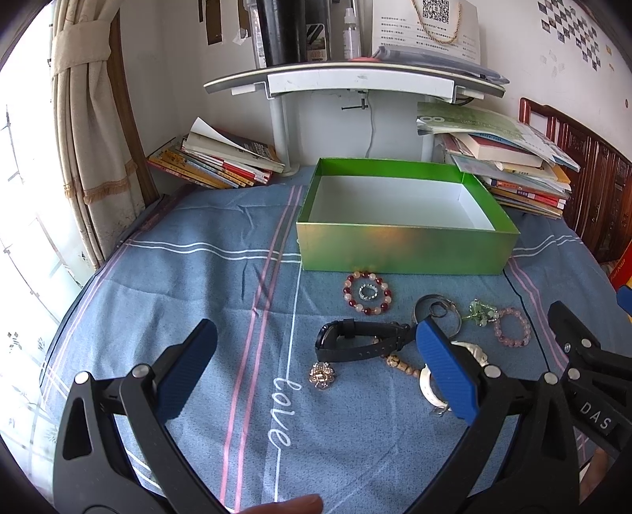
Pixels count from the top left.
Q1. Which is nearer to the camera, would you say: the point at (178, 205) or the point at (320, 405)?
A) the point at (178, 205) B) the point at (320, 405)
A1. B) the point at (320, 405)

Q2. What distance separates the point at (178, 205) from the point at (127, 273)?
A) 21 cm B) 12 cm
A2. A) 21 cm

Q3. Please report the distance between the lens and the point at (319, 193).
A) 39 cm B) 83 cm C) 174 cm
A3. A) 39 cm

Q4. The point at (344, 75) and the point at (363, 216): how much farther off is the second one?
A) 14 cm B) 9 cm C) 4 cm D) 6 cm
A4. A) 14 cm

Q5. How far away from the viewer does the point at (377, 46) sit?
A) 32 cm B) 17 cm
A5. A) 32 cm

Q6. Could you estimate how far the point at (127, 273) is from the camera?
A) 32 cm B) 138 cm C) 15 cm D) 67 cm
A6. A) 32 cm

